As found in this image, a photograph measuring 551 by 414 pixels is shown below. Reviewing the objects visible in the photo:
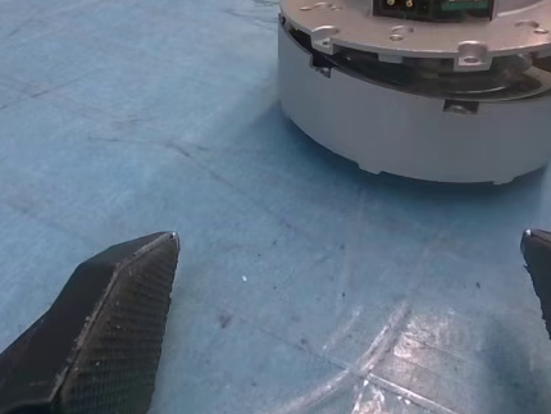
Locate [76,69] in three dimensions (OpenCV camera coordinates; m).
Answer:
(-0.071, -0.049, 0.183)

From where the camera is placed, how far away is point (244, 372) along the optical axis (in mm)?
99

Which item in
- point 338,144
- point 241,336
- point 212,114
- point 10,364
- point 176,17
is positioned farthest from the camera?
point 176,17

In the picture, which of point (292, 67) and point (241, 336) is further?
point (292, 67)

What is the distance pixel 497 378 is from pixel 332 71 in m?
0.08

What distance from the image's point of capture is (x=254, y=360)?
0.330 ft

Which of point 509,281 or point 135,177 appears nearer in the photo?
point 509,281

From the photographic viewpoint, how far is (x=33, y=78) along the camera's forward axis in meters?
0.18

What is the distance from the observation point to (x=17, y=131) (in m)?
0.15

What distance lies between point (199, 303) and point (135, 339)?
0.094 ft

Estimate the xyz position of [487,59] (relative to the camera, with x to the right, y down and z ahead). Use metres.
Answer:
(0.043, -0.030, 0.100)

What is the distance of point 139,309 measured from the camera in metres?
0.08

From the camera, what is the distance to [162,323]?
0.10m

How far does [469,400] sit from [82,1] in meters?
0.22

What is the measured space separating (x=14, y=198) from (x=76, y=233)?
0.076 feet

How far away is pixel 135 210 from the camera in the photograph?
0.13m

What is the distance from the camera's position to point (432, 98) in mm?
113
